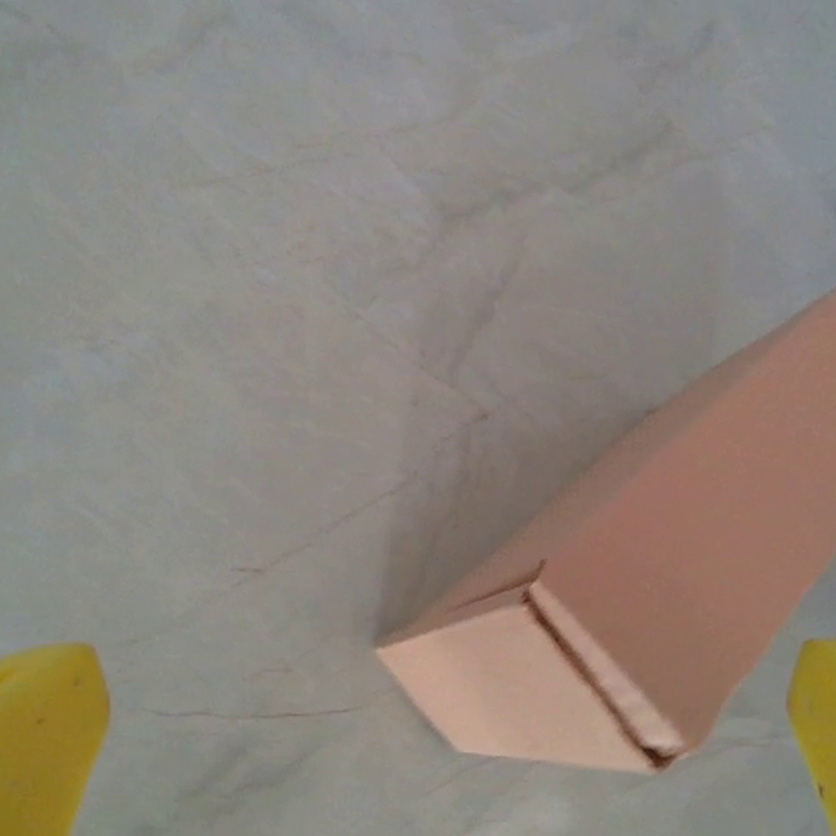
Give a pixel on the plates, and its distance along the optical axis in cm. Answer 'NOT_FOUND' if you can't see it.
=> NOT_FOUND
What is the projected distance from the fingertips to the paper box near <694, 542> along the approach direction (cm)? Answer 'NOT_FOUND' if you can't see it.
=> 3.9
